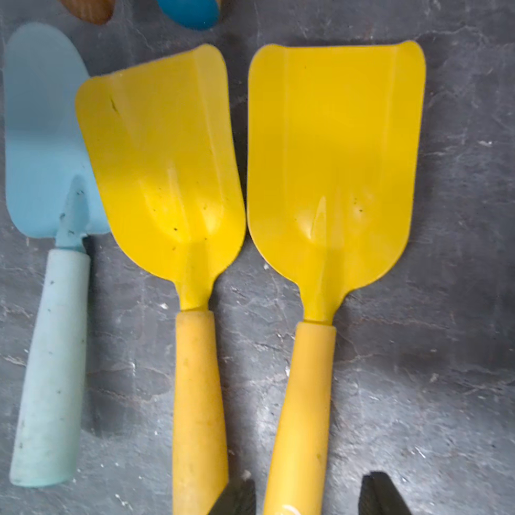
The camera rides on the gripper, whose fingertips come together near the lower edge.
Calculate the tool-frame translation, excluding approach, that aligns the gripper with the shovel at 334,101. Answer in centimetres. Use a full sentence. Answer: To line the gripper up with the shovel at 334,101 in its own frame, it should move 0.9 cm right and 9.3 cm up.
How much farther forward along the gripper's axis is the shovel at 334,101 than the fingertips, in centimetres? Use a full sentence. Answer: The approach depth from the fingertips to the shovel at 334,101 is about 9.6 cm.
